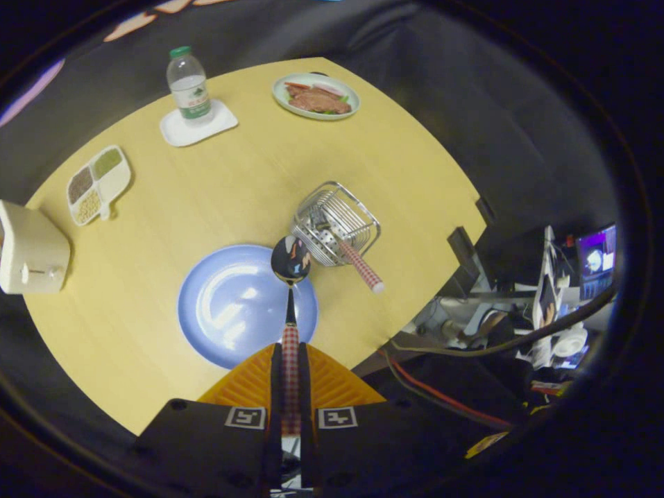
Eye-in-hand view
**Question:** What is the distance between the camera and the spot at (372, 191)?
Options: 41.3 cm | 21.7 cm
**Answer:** 41.3 cm

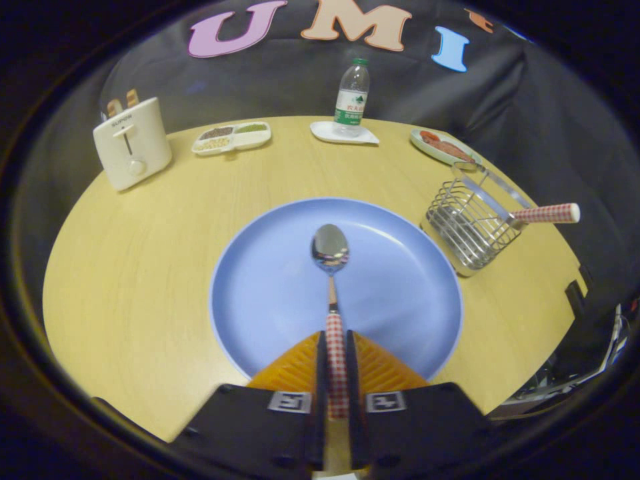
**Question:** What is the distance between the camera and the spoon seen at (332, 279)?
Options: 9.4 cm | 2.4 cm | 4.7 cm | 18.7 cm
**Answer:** 18.7 cm

